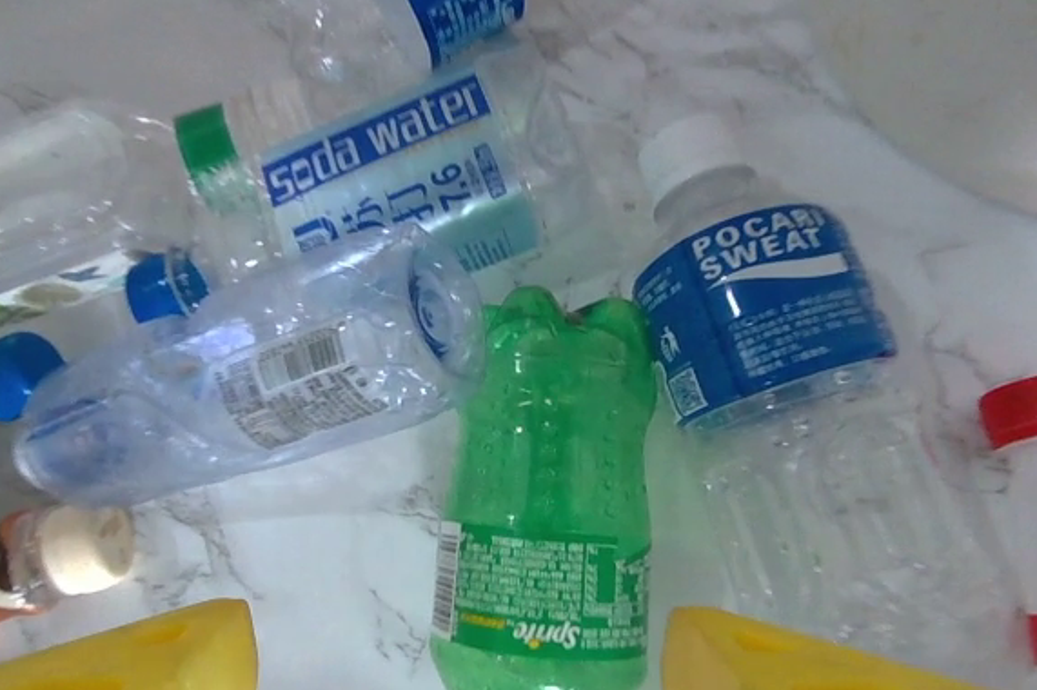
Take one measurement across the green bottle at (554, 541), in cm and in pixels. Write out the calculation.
Actual size ≈ 5.8 cm
Opposite edges: (438, 538), (650, 545)
Size in the image = √((650 − 438)² + (545 − 538)²) = 212 px
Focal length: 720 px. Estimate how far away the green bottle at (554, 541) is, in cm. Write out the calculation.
Distance = focal length × actual size ÷ size in the image = 720 × 5.8 ÷ 212 = 19.7 cm
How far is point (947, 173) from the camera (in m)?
0.236
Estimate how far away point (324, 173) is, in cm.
22.5
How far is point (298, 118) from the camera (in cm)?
25.1
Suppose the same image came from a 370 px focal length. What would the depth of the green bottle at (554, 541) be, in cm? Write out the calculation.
Distance = focal length × actual size ÷ size in the image = 370 × 5.8 ÷ 212 = 10.1 cm
